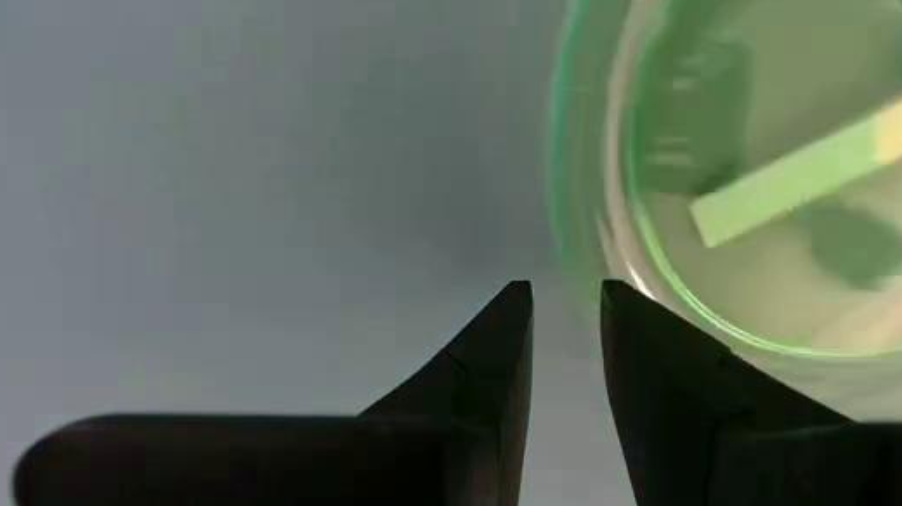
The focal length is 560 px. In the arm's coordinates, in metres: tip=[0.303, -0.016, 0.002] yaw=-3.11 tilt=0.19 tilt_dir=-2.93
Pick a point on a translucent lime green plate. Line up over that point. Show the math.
Translucent lime green plate: pixel (821, 163)
Going straight down, the gripper lands at: (543, 267)
Offset right in the picture ≈ 0.062 m
Offset up in the picture ≈ 0.022 m
Picture right, in the arm's axes = (cos(yaw), sin(yaw)) = (cos(-3.11), sin(-3.11)) = (-1.000, -0.032)
Picture up, in the arm's axes = (-sin(yaw), cos(yaw)) = (0.032, -1.000)
Move = offset right × picture right + offset up × picture up = 0.062 × (-1.000, -0.032) + 0.022 × (0.032, -1.000) = (-0.061, -0.024) m
New position = tip + move = (0.303, -0.016) + (-0.061, -0.024) = (0.242, -0.040) m
Distance to move = √((-0.061)² + (-0.024)²) = 0.066 m
Lined up before the move (within 0.02 m)? 0.066 ≥ 0.02, so no
